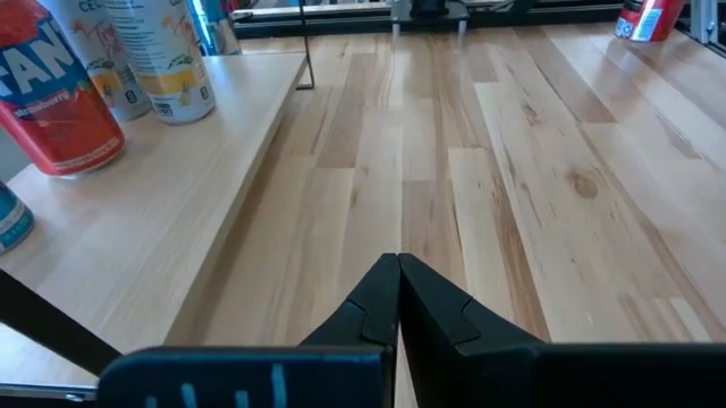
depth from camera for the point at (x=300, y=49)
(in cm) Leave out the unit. 59.2
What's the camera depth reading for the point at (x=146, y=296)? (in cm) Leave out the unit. 20.0
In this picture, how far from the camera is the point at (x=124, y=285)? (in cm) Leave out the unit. 20.6
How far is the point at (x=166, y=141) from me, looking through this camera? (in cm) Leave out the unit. 31.8
